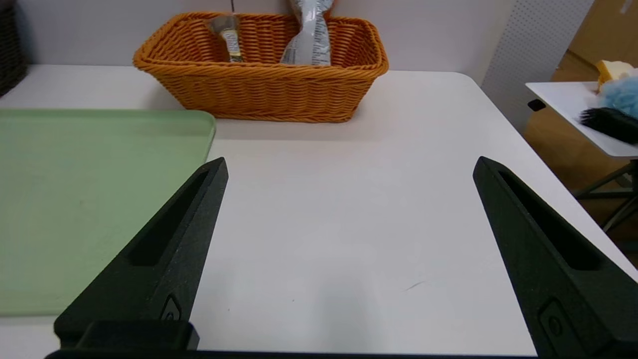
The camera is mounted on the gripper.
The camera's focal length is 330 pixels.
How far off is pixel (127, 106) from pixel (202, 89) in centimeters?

Roughly 14.1 cm.

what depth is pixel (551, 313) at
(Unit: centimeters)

Roughly 8.1 cm from the viewpoint.

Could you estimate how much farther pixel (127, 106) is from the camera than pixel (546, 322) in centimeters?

Roughly 36.6 cm.

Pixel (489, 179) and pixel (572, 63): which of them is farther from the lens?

Pixel (572, 63) is the farther one.

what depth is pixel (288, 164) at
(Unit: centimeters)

37.3 cm, roughly.

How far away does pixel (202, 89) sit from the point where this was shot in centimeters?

The camera is 38.7 cm from pixel (202, 89).

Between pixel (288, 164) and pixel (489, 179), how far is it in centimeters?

That's roughly 27.5 cm.

